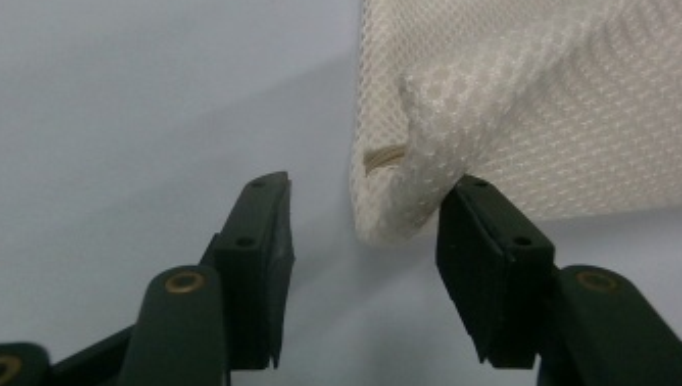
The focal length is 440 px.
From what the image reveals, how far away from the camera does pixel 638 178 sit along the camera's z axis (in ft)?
0.457

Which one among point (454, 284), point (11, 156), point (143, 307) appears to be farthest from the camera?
point (11, 156)

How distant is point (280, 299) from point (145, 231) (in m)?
0.066

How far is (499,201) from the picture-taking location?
0.087 meters

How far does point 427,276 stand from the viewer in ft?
0.462

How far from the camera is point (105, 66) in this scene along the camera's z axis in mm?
142

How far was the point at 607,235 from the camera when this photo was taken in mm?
163

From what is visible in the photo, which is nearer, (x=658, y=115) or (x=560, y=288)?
(x=560, y=288)

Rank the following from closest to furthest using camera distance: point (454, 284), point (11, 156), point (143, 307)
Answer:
point (143, 307) < point (454, 284) < point (11, 156)

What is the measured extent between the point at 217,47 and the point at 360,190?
74mm

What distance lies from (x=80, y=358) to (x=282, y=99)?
0.356 ft

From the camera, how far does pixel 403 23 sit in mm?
167

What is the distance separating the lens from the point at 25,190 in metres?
0.125

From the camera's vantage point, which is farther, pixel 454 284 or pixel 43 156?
pixel 43 156

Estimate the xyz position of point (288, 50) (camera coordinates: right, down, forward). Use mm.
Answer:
(-19, -52, 159)

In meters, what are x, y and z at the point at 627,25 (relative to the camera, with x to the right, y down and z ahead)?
(0.087, -0.051, 0.135)

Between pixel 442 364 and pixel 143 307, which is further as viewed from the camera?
pixel 442 364

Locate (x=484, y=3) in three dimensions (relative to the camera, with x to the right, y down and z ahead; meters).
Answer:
(0.057, -0.075, 0.175)

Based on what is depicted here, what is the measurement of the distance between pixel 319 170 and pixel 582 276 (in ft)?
0.294

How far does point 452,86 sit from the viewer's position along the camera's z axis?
100 millimetres

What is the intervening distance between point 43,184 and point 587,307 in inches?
5.44

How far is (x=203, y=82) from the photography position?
14.7cm
